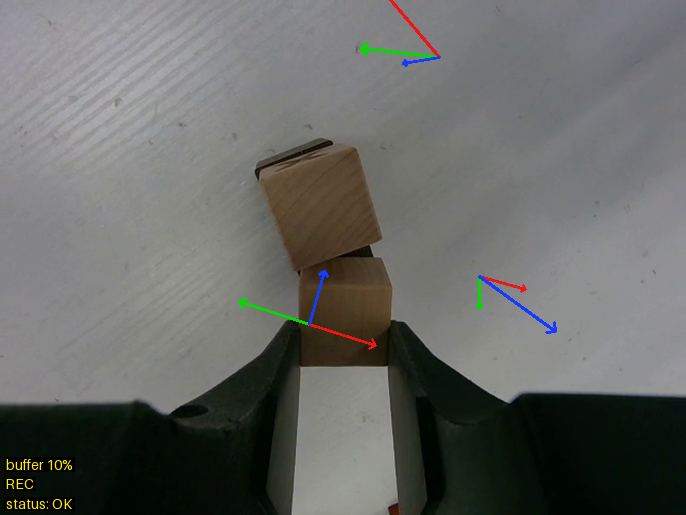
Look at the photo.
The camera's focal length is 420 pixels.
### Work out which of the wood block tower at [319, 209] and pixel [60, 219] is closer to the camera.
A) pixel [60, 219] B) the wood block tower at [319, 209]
B) the wood block tower at [319, 209]

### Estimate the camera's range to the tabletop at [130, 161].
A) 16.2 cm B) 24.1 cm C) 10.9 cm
A) 16.2 cm

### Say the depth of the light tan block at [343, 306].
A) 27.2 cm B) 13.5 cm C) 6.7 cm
B) 13.5 cm

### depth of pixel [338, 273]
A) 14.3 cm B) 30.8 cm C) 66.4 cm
A) 14.3 cm

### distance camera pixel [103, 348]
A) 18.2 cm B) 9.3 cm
A) 18.2 cm

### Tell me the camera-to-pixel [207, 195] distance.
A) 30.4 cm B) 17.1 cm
B) 17.1 cm

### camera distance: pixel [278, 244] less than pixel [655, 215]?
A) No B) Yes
B) Yes

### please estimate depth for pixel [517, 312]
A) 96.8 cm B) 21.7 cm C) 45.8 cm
B) 21.7 cm

